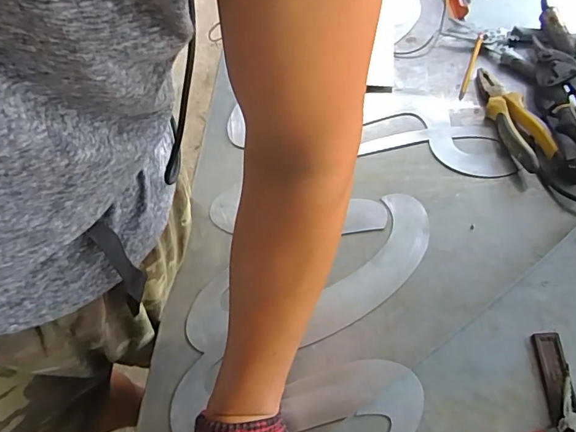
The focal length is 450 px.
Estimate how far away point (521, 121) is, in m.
0.608
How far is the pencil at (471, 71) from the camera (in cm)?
67.8
